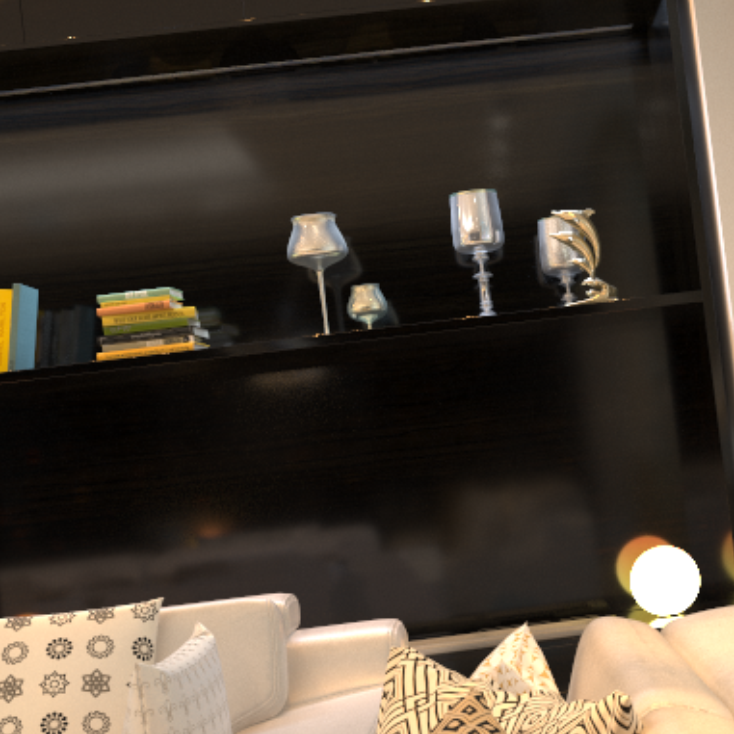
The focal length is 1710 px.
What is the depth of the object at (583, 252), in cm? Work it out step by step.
Edges: (573, 209), (593, 301)
Actual span ≈ 28.1 cm
Span in pixels = sqrt((593 - 573)^2 + (301 - 209)^2) = 94 px
Distance = focal length * actual span / span in pixels = 1710 * 28.1 / 94 = 511.2 cm
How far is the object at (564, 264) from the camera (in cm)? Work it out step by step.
Edges: (550, 215), (569, 305)
Actual span ≈ 28.6 cm
Span in pixels = sqrt((569 - 550)^2 + (305 - 215)^2) = 92 px
Distance = focal length * actual span / span in pixels = 1710 * 28.6 / 92 = 531.6 cm
